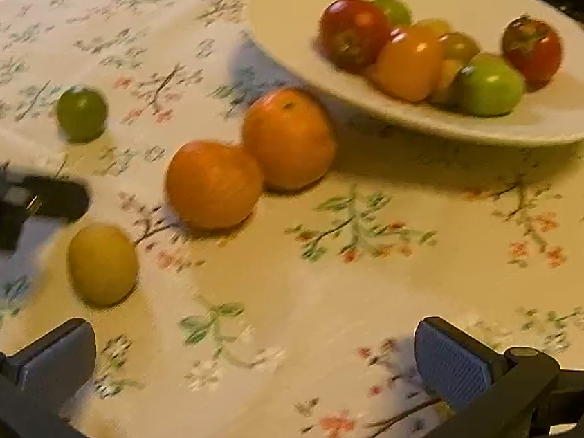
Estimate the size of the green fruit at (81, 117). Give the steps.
True span ≈ 2.9 cm
Endpoints: (81, 86), (81, 143)
Span in the image = 143 - 86 = 57 px
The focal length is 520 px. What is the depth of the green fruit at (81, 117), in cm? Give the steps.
Depth = focal length · true span / span in the image = 520 · 2.9 / 57 = 26.5 cm
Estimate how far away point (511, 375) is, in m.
0.080
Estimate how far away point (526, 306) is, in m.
0.168
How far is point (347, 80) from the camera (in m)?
0.248
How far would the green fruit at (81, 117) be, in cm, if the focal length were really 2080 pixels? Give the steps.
Depth = focal length · true span / span in the image = 2080 · 2.9 / 57 = 105.8 cm
